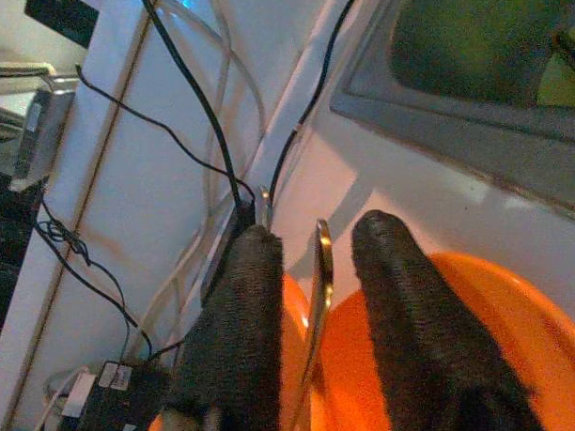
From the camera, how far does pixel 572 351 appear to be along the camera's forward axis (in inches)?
3.64

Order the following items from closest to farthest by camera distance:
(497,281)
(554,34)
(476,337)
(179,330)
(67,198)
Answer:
(476,337), (497,281), (554,34), (67,198), (179,330)

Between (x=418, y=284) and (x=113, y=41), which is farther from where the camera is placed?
(x=113, y=41)

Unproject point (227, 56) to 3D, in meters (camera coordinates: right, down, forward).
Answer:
(-0.064, -0.171, 0.410)

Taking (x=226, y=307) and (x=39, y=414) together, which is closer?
(x=226, y=307)

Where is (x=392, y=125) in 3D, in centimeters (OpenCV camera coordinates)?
(7.0, -6.0, 25.2)

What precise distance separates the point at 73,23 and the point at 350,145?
0.352 metres

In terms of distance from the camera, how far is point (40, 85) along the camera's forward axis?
360 mm

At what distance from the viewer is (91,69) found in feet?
1.275

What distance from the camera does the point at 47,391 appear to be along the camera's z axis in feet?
1.820

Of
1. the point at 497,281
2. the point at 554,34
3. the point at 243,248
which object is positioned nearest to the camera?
the point at 243,248

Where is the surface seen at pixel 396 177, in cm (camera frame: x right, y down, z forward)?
(6.5, -2.3, 22.9)

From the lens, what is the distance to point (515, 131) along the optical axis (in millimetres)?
151

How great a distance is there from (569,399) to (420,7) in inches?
13.21

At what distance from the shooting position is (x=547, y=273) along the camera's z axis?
0.394ft

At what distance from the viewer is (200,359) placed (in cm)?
6.1

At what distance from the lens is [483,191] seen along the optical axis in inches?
6.20

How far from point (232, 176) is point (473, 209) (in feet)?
0.930

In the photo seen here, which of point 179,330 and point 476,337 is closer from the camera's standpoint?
point 476,337

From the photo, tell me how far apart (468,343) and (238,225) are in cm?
38.7

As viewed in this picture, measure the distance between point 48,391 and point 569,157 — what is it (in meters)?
0.673

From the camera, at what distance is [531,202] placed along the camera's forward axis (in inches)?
5.24

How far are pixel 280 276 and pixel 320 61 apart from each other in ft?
1.286
